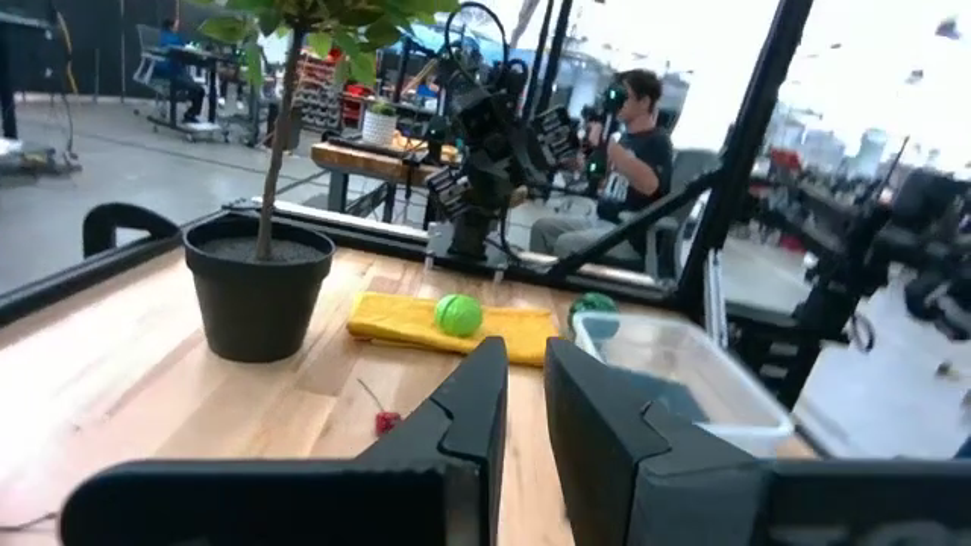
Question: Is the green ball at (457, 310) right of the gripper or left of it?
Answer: Left.

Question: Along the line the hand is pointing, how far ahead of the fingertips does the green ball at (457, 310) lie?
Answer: 15.5 inches.

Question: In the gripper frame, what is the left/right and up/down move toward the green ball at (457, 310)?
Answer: Left by 1.8 inches, down by 6.3 inches.

